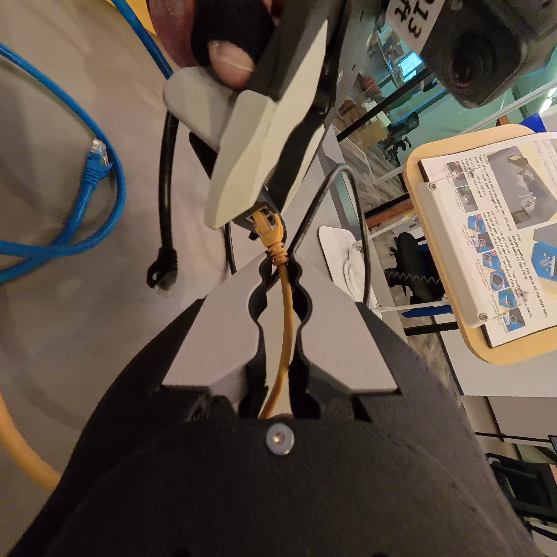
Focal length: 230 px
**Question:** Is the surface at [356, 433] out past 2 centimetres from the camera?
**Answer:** yes

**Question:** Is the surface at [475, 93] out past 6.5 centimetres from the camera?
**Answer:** yes

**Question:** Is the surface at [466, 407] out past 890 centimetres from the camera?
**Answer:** no

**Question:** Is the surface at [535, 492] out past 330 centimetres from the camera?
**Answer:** no

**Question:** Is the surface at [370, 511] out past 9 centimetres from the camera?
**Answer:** no

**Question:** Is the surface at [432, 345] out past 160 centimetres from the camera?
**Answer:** yes

